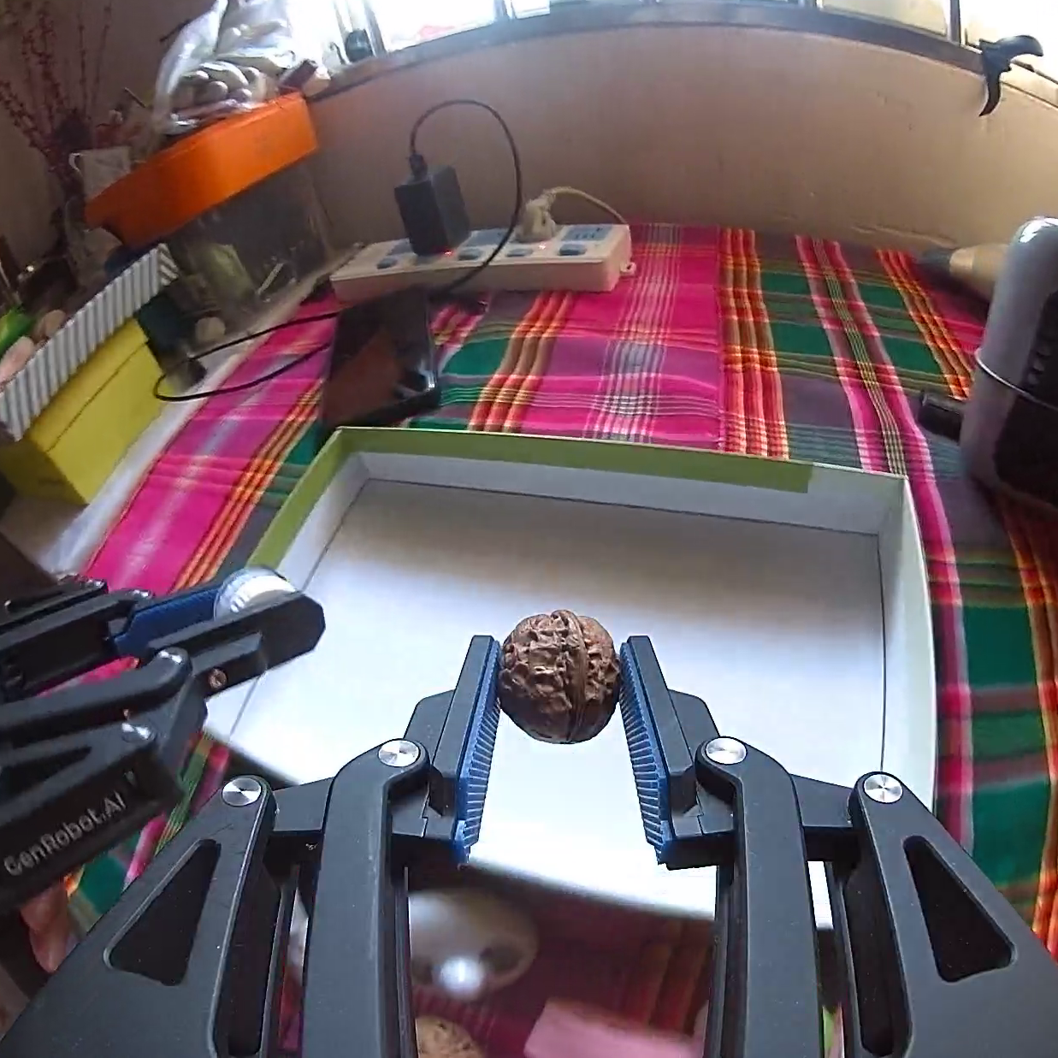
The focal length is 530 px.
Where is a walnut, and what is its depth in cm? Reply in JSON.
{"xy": [560, 670], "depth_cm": 10.8}
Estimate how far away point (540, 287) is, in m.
0.353
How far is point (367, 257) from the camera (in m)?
0.419
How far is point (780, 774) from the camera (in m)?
0.071
